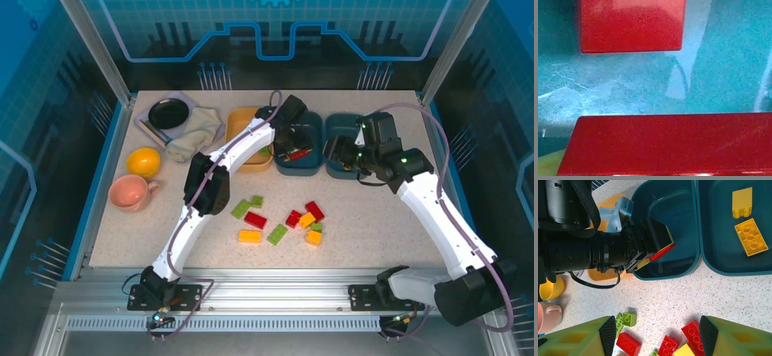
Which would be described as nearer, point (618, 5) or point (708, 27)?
point (618, 5)

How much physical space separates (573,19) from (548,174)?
61mm

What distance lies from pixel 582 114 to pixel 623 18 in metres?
0.058

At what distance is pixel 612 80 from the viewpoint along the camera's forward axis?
134mm

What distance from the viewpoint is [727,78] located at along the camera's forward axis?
0.151m

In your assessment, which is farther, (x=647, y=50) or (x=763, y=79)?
(x=763, y=79)

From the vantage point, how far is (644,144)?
7.7cm

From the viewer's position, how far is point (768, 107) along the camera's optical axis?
0.161m

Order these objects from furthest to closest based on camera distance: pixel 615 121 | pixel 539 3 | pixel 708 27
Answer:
pixel 708 27, pixel 539 3, pixel 615 121

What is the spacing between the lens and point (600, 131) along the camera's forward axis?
8.1cm

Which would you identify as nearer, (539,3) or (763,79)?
(539,3)

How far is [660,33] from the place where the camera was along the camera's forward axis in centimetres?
9.8

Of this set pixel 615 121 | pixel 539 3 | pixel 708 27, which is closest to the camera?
pixel 615 121

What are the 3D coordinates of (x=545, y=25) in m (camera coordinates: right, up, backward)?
(-0.039, 0.023, -0.117)

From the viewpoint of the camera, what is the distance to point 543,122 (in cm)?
13.2

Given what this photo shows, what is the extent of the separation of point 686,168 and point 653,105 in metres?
0.076

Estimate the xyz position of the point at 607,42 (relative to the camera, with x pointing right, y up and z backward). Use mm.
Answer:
(-14, 14, -94)

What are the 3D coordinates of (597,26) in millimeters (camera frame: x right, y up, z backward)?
(-16, 18, -91)

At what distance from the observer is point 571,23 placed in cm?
12.0

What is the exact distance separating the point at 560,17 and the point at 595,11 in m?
0.033

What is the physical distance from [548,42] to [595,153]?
60 mm

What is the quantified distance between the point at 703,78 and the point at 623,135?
76 mm

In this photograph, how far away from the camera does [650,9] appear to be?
0.306 feet
